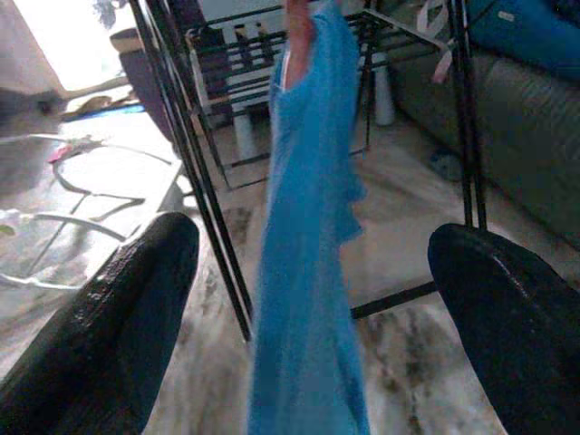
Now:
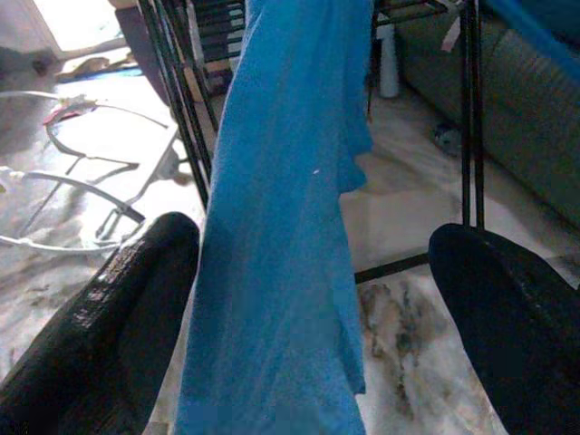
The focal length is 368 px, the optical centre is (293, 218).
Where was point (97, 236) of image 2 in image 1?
hidden
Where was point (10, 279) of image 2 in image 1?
[17, 320]
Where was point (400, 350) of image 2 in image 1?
[410, 379]
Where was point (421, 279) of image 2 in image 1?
[430, 306]
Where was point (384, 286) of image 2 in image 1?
[391, 315]
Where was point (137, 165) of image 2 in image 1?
[142, 200]
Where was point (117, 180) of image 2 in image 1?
[122, 217]
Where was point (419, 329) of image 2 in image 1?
[429, 357]
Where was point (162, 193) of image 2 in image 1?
hidden
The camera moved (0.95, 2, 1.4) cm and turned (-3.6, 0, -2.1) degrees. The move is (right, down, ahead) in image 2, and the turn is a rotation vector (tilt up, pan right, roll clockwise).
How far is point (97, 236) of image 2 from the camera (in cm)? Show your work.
Same point in image 1: hidden, so can't triangulate
Estimated depth ≈ 102.0 cm
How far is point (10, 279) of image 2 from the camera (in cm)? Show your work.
Same point in image 1: (17, 320)
Lens distortion: small
Without the rotation = (17, 320) rotated by (3.6, 0, 2.1) degrees = (18, 286)
Parallax in x = 18 − 10 = 8 px, too small to triangulate
Estimated depth ≈ 95.9 cm
